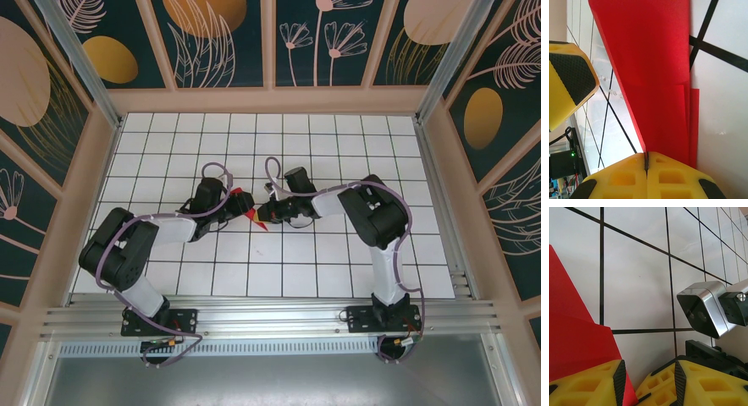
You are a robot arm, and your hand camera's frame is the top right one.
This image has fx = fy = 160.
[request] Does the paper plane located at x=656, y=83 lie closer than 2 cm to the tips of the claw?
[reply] no
